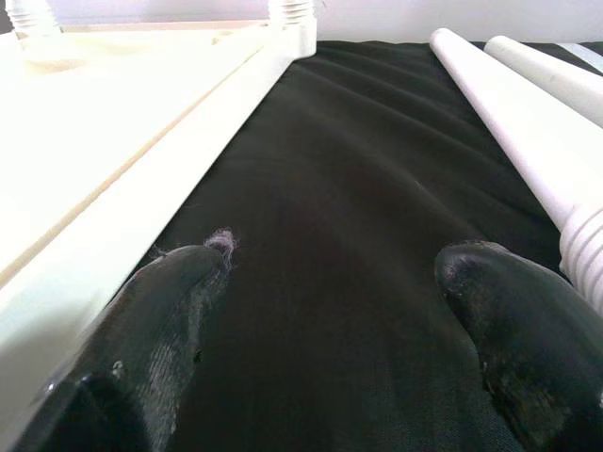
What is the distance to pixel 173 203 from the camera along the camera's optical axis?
18.5cm

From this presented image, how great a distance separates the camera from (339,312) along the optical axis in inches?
5.72

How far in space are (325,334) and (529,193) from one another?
133mm

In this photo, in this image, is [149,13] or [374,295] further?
[149,13]

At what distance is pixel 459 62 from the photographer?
323 mm

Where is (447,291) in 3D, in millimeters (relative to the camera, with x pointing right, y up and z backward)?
(35, -17, -94)

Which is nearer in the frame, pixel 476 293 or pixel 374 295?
pixel 476 293

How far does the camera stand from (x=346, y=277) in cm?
15.9

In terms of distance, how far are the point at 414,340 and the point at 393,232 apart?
0.06 metres

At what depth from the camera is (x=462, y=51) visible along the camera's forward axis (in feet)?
1.12

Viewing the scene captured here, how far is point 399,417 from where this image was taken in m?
0.11

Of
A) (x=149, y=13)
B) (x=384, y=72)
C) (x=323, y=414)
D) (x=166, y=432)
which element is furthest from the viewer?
(x=149, y=13)

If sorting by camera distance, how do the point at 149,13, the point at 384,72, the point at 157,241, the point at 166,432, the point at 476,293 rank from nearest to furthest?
the point at 166,432
the point at 476,293
the point at 157,241
the point at 384,72
the point at 149,13

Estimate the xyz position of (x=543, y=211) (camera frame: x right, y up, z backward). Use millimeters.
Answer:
(114, 4, -182)

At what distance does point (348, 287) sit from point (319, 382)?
1.65 inches

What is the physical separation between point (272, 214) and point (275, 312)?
61 millimetres

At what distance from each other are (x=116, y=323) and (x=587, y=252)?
13.3 cm

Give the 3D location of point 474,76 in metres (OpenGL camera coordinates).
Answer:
(0.128, 0.107, -0.287)

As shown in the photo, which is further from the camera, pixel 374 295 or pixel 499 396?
pixel 374 295

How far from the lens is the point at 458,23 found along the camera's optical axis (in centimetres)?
42.8

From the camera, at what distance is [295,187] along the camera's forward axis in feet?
0.69

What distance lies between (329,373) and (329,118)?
0.20 meters

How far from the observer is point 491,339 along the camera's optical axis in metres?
0.07
